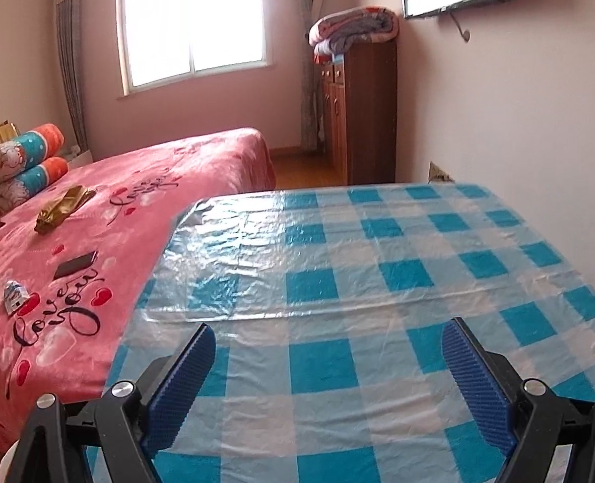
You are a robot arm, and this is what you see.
**Question:** Of the two, pixel (562, 167) and pixel (276, 27), which is closest to the camera? Tell me briefly.
**Answer:** Pixel (562, 167) sits closer.

**Question:** Of the two, pixel (181, 389) and pixel (296, 305), which is closest to the camera? Tell me briefly.
**Answer:** Pixel (181, 389) sits closer.

**Question:** Of the two, pixel (126, 49) and pixel (482, 374), which is closest to the camera? Tell me briefly.
**Answer:** Pixel (482, 374) sits closer.

**Question:** Pixel (220, 464) — depth? Tell me briefly.
**Answer:** Somewhere near 180 mm.

**Question:** Find the distance between pixel (482, 374) and pixel (126, 49). Tell me briefly.
**Answer:** Around 3340 mm.

**Question:** Please give distance of pixel (296, 305) from pixel (220, 464). Tell me briefly.
**Answer:** Around 182 mm.

